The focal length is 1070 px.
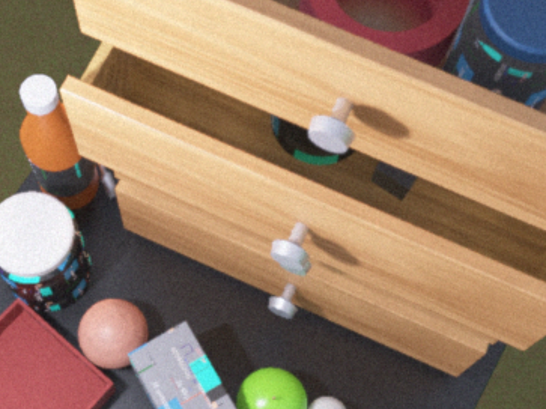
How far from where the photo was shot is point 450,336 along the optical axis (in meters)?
0.961

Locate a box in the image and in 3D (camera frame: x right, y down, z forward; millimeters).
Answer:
(190,399), at (-75, 176, 985)

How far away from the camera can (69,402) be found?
1.056 meters

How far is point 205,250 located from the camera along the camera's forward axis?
3.429 feet

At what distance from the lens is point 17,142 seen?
178.8 cm

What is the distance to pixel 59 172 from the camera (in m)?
1.017

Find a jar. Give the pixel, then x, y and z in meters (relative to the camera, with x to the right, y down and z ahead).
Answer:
[38, 251], at (-0.210, 0.042, 0.963)

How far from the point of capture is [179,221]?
39.14 inches

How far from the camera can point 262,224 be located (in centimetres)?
78.9
